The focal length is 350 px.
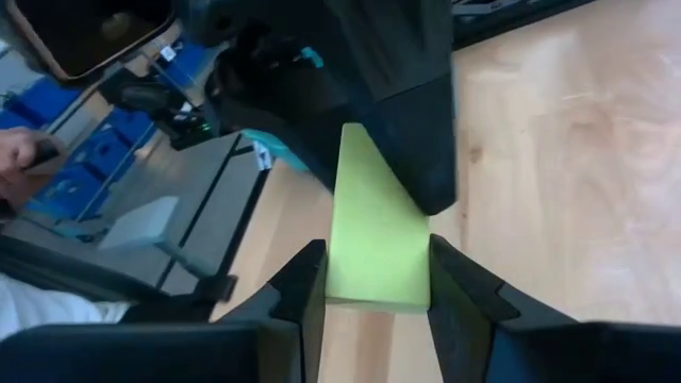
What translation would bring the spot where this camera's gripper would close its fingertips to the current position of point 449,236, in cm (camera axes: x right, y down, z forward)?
(6.4, 1.2, 13.1)

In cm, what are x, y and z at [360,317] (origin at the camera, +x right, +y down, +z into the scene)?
(1.3, 8.6, 23.9)

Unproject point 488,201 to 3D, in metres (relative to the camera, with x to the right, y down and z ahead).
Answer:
(0.102, 0.006, 0.240)

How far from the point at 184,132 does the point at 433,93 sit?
22.54 inches

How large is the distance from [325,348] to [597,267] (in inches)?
6.77

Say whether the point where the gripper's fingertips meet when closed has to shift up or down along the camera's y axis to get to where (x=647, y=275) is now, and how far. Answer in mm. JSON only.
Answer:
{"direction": "down", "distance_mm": 22}

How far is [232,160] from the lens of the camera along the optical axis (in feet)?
7.672

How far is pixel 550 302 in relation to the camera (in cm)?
18.4

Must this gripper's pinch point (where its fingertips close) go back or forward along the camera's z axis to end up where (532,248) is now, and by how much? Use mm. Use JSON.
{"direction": "forward", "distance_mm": 97}

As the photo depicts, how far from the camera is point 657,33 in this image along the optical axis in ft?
0.817

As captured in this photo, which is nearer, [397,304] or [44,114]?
[397,304]

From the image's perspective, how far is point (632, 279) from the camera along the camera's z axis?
0.172m

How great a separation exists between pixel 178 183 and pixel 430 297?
274.7 cm

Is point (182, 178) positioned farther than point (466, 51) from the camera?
Yes

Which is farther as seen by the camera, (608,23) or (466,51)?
(466,51)

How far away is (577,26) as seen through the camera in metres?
0.294

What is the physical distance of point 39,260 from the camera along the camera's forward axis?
1.767ft

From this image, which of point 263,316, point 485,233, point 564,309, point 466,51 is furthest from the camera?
point 466,51

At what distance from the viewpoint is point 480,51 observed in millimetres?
342

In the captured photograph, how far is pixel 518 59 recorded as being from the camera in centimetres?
30.8

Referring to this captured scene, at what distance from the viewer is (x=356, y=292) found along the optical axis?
93 mm

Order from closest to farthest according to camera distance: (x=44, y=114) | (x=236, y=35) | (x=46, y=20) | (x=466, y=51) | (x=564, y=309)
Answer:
(x=46, y=20) < (x=236, y=35) < (x=564, y=309) < (x=466, y=51) < (x=44, y=114)

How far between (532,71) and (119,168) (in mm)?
3248

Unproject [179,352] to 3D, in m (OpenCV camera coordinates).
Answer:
(-0.017, 0.017, 0.036)

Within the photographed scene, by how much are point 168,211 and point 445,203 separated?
0.657 m

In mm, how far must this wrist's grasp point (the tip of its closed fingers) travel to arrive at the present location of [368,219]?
12

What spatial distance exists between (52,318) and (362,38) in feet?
2.084
